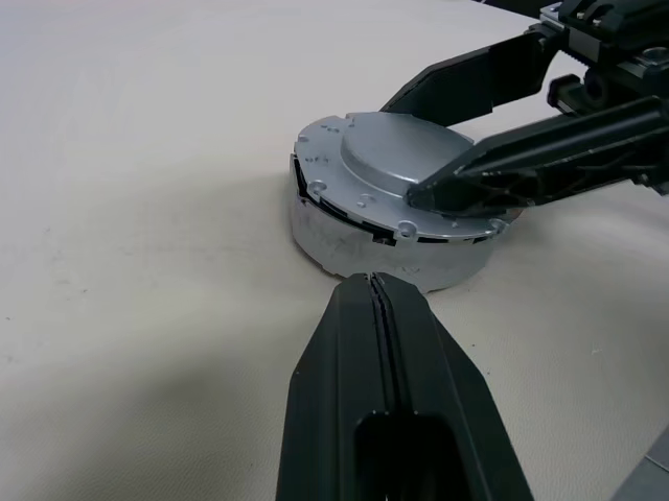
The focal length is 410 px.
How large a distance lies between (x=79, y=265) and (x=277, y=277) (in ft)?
0.225

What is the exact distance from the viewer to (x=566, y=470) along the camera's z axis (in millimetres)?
117

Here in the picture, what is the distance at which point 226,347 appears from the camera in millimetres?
126

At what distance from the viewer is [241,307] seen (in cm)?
14.0

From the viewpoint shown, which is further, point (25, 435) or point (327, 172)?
point (327, 172)

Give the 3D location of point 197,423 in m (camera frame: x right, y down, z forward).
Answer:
(-0.036, 0.045, 0.108)

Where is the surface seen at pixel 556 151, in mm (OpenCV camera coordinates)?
(64, -29, 118)

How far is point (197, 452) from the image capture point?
10.3 centimetres

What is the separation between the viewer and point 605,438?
0.126 m

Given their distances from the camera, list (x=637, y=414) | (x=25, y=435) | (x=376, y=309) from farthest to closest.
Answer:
(x=637, y=414) > (x=25, y=435) > (x=376, y=309)

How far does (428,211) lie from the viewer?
0.450ft

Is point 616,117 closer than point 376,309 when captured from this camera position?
No

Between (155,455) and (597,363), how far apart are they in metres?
0.144

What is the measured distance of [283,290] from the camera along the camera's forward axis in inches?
5.87

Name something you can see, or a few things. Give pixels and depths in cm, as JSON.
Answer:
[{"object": "housing", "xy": [355, 252], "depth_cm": 14.1}]

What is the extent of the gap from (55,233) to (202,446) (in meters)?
0.100

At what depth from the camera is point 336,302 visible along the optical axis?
0.260ft

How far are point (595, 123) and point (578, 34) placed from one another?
0.060m
